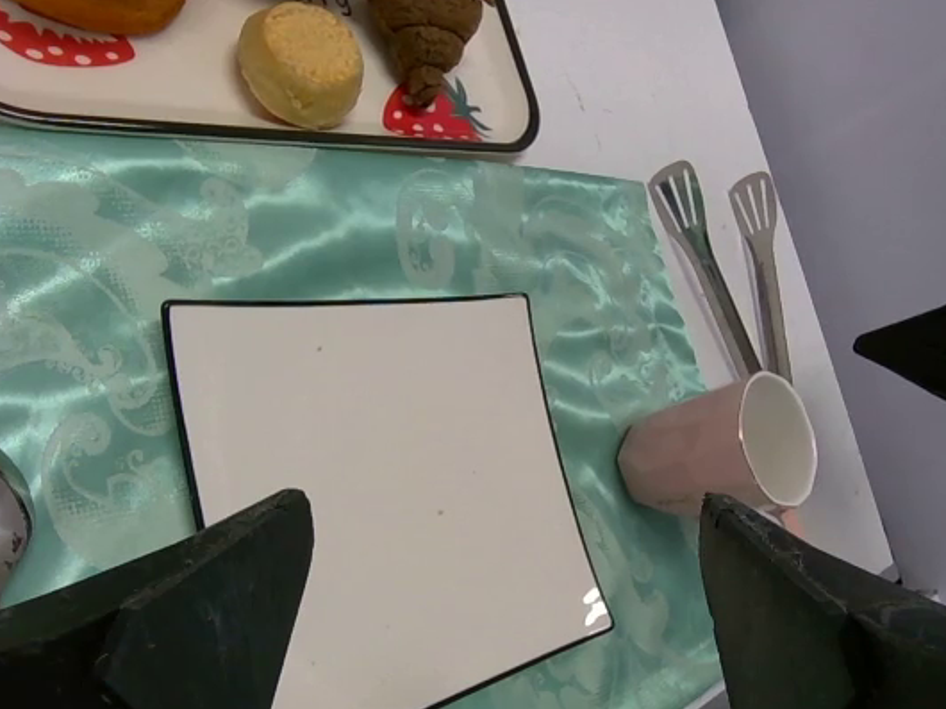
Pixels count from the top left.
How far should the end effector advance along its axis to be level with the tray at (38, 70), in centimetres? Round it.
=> 24
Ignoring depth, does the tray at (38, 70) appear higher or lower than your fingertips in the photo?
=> higher
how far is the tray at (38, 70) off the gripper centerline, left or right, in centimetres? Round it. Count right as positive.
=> -22
